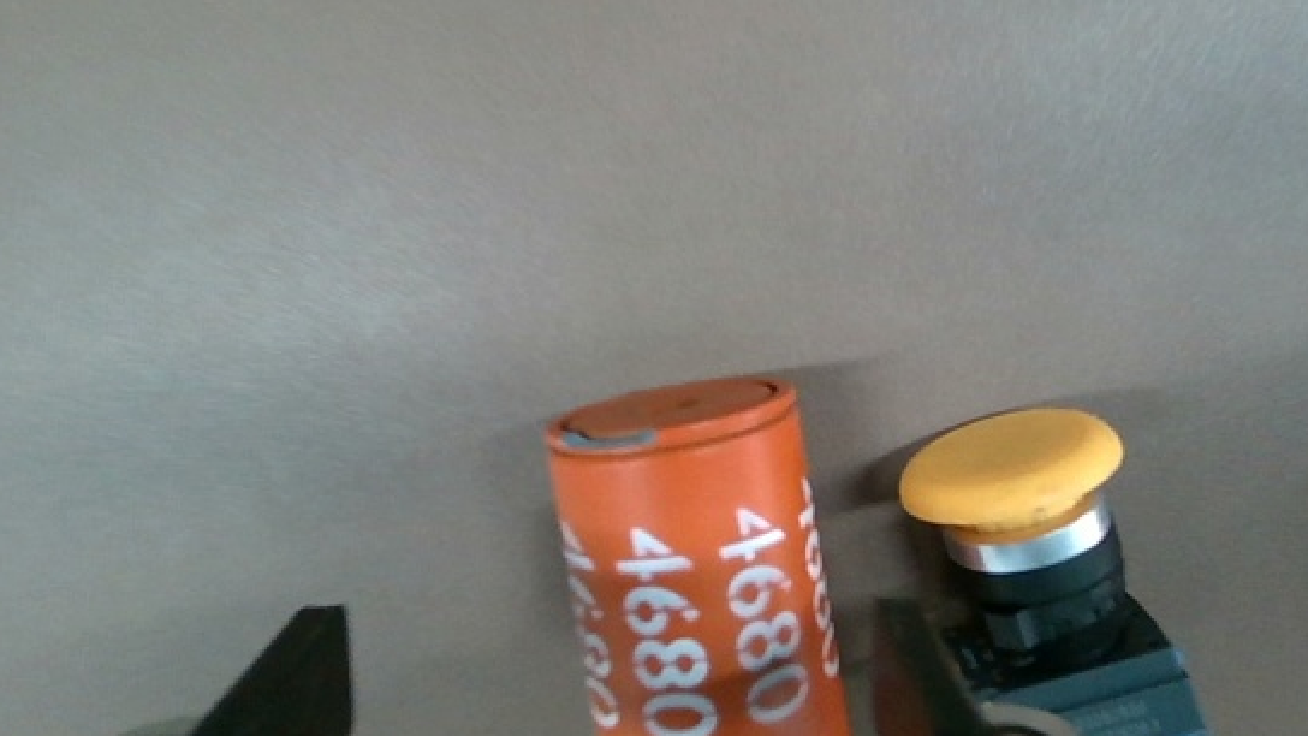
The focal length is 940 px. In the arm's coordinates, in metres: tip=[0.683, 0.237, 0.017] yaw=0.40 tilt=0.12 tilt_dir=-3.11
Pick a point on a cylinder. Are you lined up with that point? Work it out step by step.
Cylinder: at (703, 626)
Going straight down, the gripper lands at: (615, 627)
Gap right in the image ≈ 0.017 m
Gap up in the image ≈ 0.007 m
Image right, in the arm's axes = (cos(yaw), sin(yaw)) = (cos(0.40), sin(0.40)) = (0.921, 0.389)
Image up, in the arm's axes = (-sin(yaw), cos(yaw)) = (-0.389, 0.921)
Move = gap right × image right + gap up × image up = 0.017 × (0.921, 0.389) + 0.007 × (-0.389, 0.921) = (0.013, 0.013) m
Goal = tip + move = (0.683, 0.237) + (0.013, 0.013) = (0.696, 0.250) m
Distance to move = √(0.013² + 0.013²) = 0.018 m
Lined up (within 0.02 m)? 0.018 < 0.02, so yes
